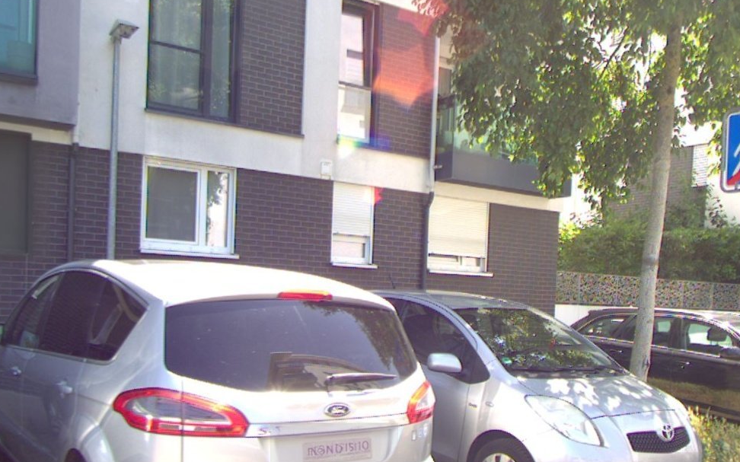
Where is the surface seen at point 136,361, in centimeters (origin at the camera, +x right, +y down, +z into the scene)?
(-104, 55, 325)

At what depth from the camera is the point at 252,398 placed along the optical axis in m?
3.19

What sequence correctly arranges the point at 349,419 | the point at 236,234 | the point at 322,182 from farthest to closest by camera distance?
the point at 322,182 > the point at 236,234 > the point at 349,419

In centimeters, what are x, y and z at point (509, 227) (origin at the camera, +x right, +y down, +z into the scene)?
(257, -3, 1419)

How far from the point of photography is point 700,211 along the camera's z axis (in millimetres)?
21411

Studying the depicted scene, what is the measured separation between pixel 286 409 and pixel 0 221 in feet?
25.2

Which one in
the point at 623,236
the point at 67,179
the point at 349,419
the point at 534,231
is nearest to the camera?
the point at 349,419

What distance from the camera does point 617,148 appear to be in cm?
859

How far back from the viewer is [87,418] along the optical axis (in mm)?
3436

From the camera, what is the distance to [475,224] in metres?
13.7

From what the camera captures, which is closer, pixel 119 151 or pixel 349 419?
pixel 349 419

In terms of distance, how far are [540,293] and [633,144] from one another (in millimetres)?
6466

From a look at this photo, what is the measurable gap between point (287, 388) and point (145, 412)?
2.02 feet

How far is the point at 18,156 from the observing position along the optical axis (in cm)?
940

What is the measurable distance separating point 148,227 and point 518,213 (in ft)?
23.1

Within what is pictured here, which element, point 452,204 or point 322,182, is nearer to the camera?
point 322,182

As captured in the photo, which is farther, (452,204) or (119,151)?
(452,204)

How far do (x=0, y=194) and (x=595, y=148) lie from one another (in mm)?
7477

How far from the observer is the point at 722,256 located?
2068 centimetres

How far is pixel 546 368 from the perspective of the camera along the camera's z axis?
5.29 metres

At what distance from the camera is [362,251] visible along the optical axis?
12394 millimetres

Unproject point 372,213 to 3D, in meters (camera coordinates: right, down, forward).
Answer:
(0.03, -0.26, 12.38)

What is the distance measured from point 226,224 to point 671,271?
12.2 metres
